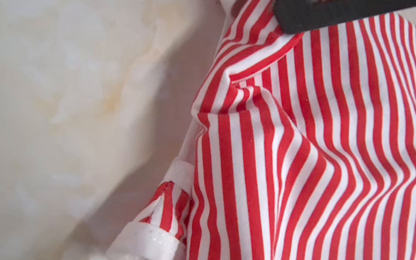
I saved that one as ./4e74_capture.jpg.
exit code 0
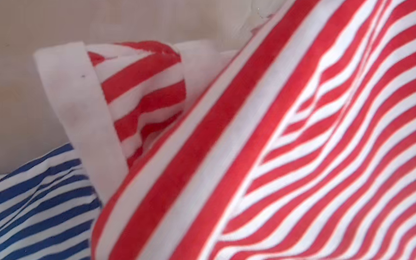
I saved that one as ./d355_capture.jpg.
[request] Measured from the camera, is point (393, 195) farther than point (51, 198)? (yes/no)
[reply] no
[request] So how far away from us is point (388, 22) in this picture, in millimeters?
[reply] 118
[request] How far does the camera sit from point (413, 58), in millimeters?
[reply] 130
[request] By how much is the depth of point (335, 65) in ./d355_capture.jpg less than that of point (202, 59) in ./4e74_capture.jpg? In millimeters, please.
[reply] 75
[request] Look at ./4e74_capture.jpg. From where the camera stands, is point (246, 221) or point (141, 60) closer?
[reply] point (246, 221)
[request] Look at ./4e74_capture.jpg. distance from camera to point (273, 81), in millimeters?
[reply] 168
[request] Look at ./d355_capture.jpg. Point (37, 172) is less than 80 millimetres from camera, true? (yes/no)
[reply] no
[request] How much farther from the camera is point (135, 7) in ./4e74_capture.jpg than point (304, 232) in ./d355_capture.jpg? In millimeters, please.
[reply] 21
